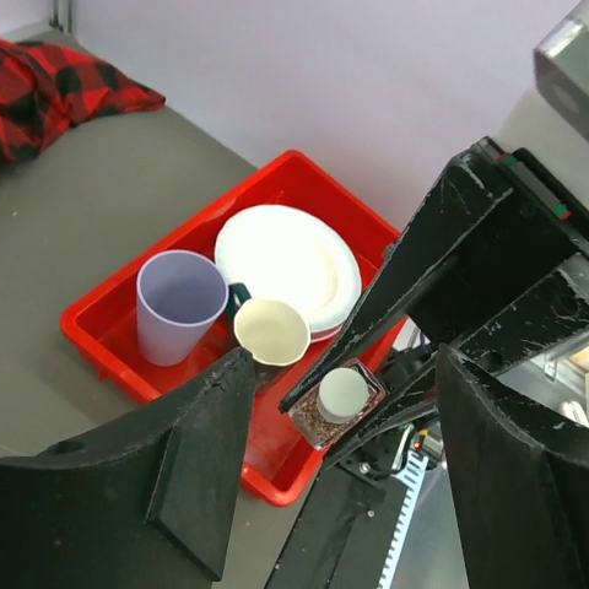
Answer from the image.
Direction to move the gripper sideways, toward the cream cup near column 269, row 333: left.
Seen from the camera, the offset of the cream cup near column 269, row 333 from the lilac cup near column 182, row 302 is 9.9 cm right, 3.3 cm down and 1.7 cm back.
